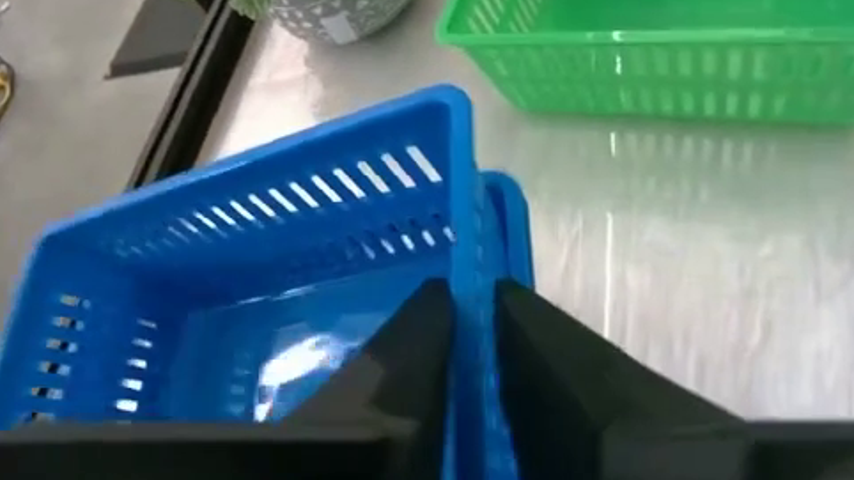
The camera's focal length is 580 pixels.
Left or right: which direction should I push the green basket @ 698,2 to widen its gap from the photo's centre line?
right
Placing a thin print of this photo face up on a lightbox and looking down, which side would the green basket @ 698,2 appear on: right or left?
right
